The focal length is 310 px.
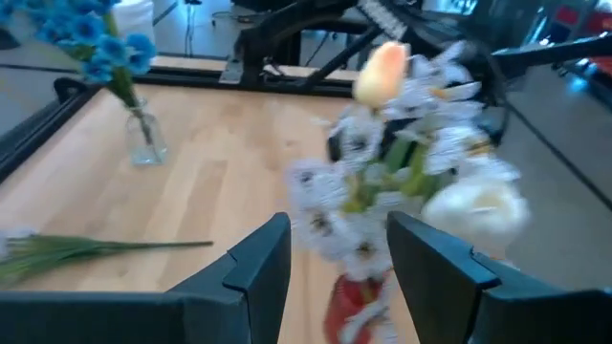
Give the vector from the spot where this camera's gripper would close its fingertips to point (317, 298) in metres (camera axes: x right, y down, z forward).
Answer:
(0.003, 0.149, 0.309)

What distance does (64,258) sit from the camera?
41.7 cm

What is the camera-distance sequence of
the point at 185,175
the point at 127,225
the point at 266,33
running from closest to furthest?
the point at 127,225, the point at 185,175, the point at 266,33

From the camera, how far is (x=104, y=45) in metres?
0.35

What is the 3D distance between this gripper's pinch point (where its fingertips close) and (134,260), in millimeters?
422

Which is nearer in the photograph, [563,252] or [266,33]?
[266,33]

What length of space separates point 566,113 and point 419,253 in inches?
163.17

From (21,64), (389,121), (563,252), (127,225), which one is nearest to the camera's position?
(389,121)

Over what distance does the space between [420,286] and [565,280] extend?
2157 millimetres

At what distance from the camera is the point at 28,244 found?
0.40 metres

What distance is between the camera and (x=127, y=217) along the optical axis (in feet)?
1.59

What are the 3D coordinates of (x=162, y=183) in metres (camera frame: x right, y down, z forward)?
(-0.258, 0.016, 0.544)

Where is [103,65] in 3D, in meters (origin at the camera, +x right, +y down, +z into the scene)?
(-0.238, -0.127, 0.356)

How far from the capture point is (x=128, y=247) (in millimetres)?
441

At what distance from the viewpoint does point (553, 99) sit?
3391 mm

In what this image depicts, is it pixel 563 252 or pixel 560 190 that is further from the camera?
pixel 560 190

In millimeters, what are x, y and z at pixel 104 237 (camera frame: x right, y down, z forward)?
(-301, 92, 453)

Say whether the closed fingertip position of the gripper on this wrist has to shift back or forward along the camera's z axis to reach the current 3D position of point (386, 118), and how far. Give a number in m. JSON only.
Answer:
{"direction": "forward", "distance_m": 0.074}

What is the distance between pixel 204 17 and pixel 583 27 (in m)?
4.06

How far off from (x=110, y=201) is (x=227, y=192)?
0.19m

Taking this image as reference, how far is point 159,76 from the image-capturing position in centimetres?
80.6

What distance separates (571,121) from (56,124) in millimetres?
3988

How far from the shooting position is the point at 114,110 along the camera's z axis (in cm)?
69.6

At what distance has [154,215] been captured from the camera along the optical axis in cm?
49.2

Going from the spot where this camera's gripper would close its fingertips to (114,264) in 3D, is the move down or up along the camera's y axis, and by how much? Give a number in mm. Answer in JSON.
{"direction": "down", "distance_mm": 104}

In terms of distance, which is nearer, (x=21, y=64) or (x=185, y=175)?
(x=185, y=175)

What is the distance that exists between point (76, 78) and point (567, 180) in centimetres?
300.4
